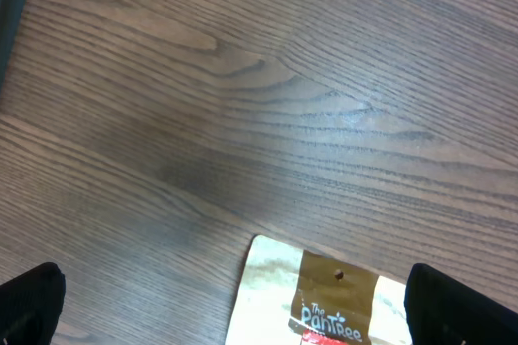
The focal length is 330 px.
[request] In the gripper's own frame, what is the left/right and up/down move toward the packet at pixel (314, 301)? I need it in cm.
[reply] 7.4 cm right / 15.7 cm down
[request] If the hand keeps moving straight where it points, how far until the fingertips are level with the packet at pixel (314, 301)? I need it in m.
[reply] 0.131 m
